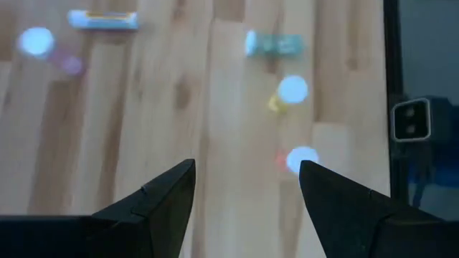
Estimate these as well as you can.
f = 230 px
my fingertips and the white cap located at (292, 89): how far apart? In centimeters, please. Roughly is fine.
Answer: 13cm
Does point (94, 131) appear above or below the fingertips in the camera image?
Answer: above
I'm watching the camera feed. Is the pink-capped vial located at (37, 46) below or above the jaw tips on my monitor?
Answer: above
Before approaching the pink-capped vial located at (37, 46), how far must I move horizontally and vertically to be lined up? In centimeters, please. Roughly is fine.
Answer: left 18cm, up 6cm
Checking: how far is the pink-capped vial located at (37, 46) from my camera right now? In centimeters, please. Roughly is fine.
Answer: 21cm
